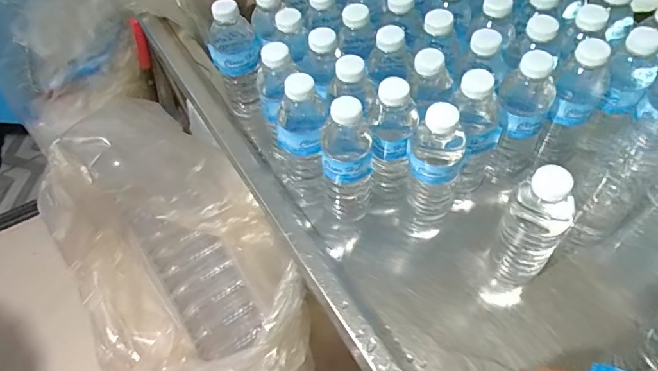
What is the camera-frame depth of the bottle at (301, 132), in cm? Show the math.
Edges: (306, 73), (299, 205)
Physical span across the view ≈ 15.9 cm
Span in pixels = √((306 − 299)² + (205 − 73)²) = 132 px
Focal length ≈ 460 px
Distance = focal length × physical span / span in pixels = 460 × 15.9 / 132 = 55.4 cm
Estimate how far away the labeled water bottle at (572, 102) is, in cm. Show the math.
Edges: (593, 38), (559, 165)
Physical span across the view ≈ 15.4 cm
Span in pixels = √((593 − 559)² + (165 − 38)²) = 131 px
Distance = focal length × physical span / span in pixels = 460 × 15.4 / 131 = 54.1 cm
